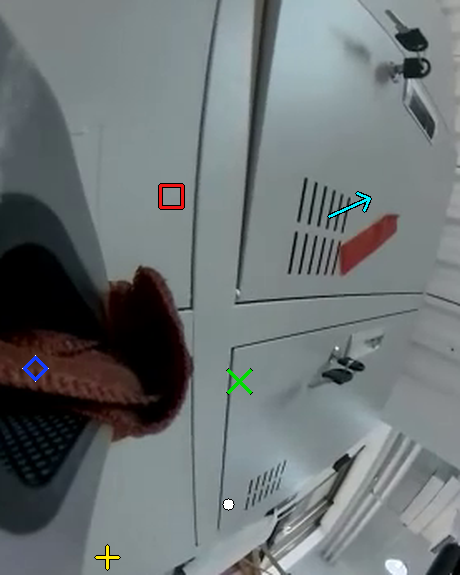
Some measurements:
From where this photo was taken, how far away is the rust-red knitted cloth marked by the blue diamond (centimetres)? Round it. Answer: About 7 centimetres.
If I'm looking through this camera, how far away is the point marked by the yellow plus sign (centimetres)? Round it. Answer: About 16 centimetres.
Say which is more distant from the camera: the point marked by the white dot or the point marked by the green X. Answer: The point marked by the white dot.
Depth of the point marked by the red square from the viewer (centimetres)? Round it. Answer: About 14 centimetres.
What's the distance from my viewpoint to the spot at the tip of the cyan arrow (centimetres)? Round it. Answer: About 24 centimetres.
